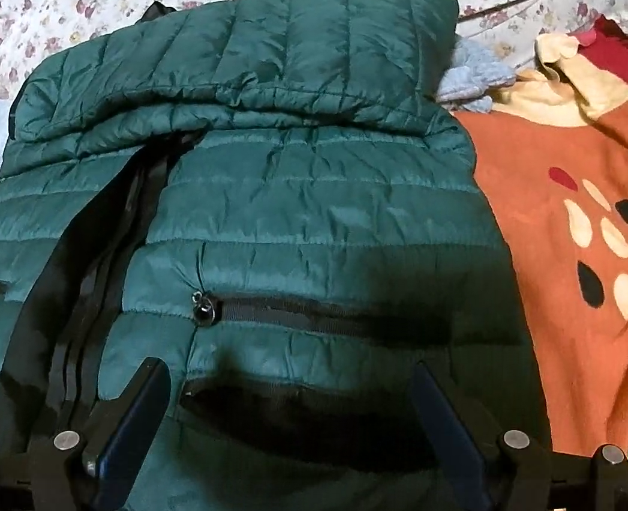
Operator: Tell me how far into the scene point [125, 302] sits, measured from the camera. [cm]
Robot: Approximately 16.9 cm.
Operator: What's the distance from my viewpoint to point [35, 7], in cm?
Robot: Approximately 39.1 cm.
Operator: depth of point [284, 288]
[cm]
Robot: Approximately 16.7 cm.
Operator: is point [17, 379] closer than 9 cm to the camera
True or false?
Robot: False.
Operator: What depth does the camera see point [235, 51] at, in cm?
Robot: Approximately 24.4 cm.
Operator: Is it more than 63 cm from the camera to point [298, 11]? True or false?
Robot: False.
